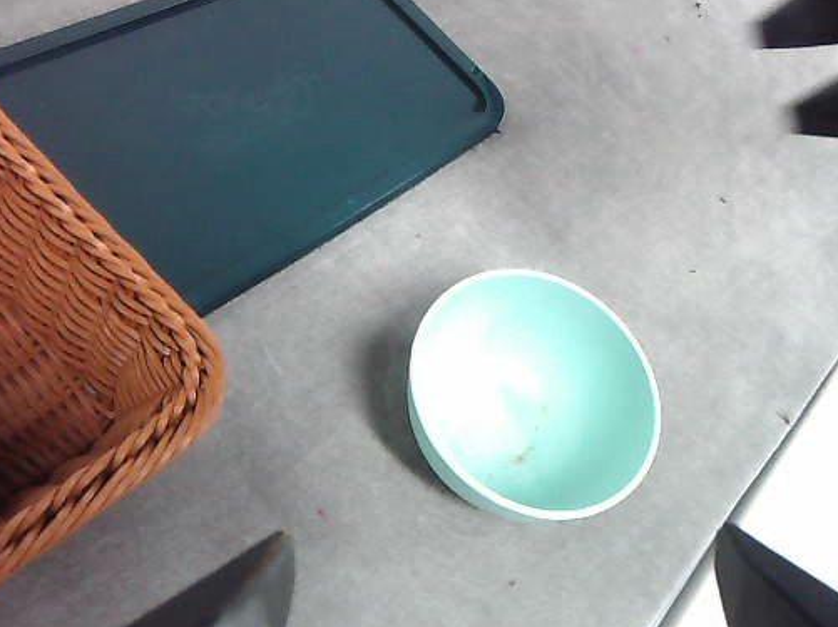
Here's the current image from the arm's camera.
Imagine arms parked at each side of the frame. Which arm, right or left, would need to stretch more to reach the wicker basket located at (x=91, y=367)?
right
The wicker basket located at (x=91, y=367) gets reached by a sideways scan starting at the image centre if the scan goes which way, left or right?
left
